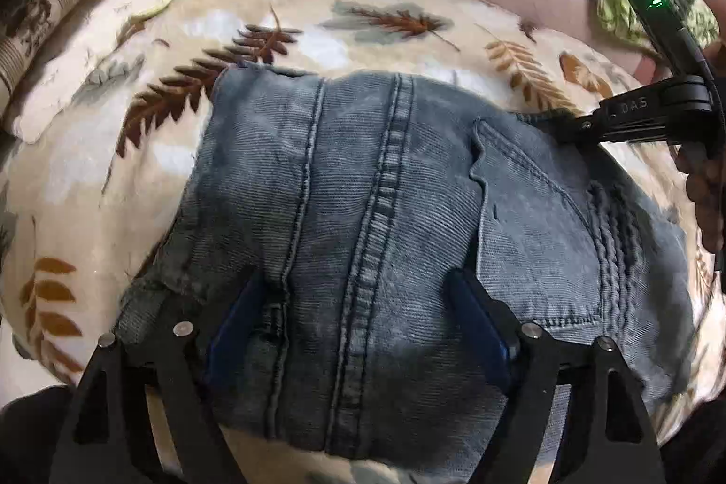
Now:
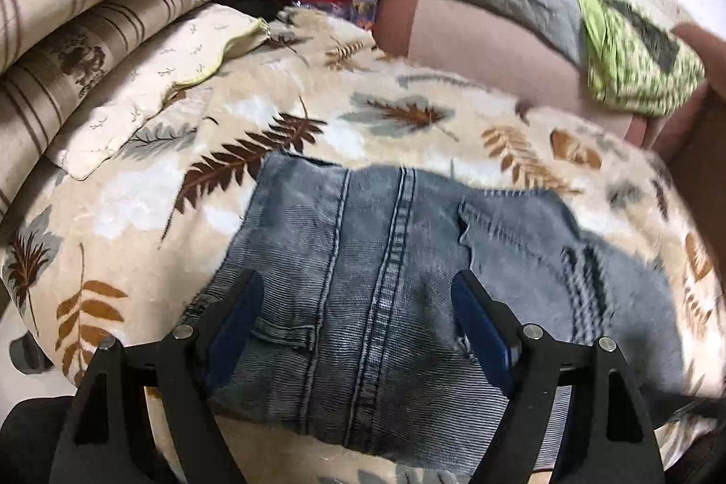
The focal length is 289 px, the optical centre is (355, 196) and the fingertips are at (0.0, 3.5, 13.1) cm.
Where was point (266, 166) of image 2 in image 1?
[220, 85]
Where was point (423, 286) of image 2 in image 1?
[420, 249]
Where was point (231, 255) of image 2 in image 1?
[184, 211]
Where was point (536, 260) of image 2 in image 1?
[560, 198]
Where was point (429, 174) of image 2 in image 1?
[431, 83]
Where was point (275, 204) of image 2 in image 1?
[230, 135]
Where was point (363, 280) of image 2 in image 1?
[340, 241]
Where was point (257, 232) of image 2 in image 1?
[207, 178]
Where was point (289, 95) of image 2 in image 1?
[258, 7]
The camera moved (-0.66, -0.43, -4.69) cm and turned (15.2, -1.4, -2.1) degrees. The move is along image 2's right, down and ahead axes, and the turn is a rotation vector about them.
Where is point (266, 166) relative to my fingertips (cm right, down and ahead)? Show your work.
Same point in image 1: (220, 85)
Lens distortion: too large to triangulate
Estimated depth ~ 20.9 cm
Right of the camera ~ -6.7 cm
Down from the camera ~ -2.3 cm
From the fingertips = (right, down, depth) - fingertips = (-6.7, -2.3, 20.9) - (0.0, 3.5, 13.1) = (-6.7, -5.8, 7.8) cm
Would closing now pinch that exact spot? no
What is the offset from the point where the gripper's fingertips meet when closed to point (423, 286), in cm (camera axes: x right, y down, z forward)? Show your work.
Same point in image 1: (420, 249)
Lens distortion: too large to triangulate
Estimated depth ~ 14.3 cm
Right of the camera ~ 3.6 cm
Down from the camera ~ 4.7 cm
From the fingertips = (right, down, depth) - fingertips = (3.6, 4.7, 14.3) - (0.0, 3.5, 13.1) = (3.6, 1.2, 1.2) cm
Would closing now pinch that exact spot? maybe
